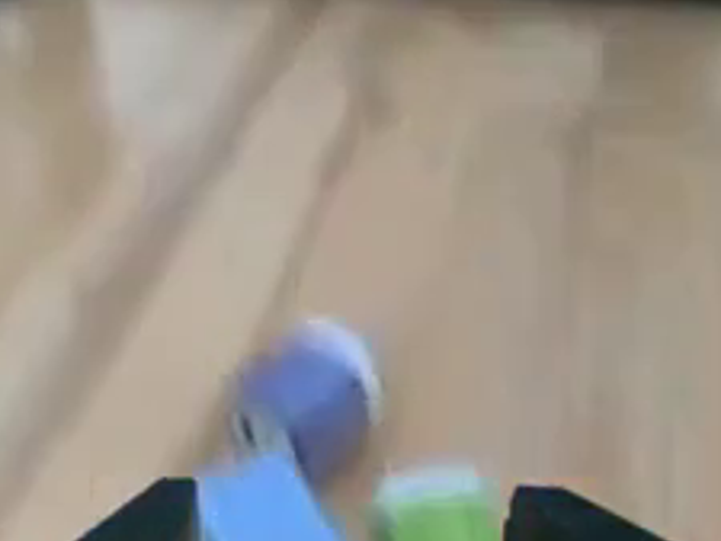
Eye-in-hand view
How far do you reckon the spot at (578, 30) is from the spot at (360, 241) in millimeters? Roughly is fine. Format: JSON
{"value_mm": 223}

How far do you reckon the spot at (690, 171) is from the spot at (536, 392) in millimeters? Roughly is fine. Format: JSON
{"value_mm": 155}

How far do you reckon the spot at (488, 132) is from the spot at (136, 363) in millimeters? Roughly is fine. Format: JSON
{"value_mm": 202}

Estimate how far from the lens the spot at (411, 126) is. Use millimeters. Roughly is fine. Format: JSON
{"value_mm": 471}

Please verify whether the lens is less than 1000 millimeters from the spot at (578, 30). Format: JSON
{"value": true}

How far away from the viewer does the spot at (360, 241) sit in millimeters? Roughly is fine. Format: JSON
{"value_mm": 396}

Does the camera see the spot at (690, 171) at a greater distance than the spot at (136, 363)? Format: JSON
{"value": true}

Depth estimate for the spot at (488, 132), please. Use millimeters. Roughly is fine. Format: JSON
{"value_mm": 465}

